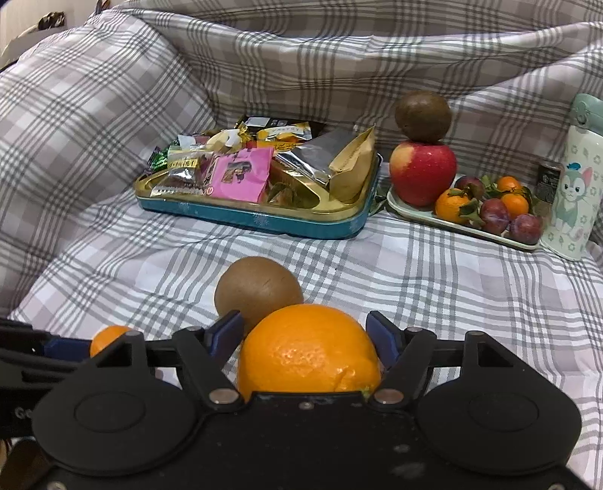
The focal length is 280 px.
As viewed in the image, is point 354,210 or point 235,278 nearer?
point 235,278

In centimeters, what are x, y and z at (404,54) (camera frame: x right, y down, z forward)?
(11.1, -22.3, 25.6)

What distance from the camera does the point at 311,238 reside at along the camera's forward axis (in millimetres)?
259

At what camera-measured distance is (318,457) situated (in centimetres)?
4.0

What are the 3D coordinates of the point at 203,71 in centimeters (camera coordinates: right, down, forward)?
(-17.8, -29.9, 38.6)

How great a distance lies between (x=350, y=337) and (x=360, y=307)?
0.306 feet

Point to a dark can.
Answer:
(548, 181)

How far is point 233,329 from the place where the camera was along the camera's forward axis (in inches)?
4.53

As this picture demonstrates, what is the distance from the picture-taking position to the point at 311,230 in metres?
0.25

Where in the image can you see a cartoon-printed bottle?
[575, 189]

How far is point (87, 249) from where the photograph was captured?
261mm

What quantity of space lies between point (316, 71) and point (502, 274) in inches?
12.48

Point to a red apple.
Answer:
(422, 173)

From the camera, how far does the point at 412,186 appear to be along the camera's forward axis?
27.6 cm

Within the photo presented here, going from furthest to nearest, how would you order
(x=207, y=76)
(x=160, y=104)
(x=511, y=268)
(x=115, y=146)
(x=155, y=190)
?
(x=207, y=76)
(x=160, y=104)
(x=115, y=146)
(x=155, y=190)
(x=511, y=268)

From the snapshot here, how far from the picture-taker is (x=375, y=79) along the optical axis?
12.44 inches

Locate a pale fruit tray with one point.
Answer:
(464, 228)

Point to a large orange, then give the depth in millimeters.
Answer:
(309, 351), 105 millimeters

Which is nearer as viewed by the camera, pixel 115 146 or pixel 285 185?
pixel 285 185

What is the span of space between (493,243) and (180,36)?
20.68 inches

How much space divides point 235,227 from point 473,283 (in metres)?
0.24

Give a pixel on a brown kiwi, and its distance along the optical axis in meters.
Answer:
(258, 288), 0.165 meters

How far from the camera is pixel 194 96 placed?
15.92 inches
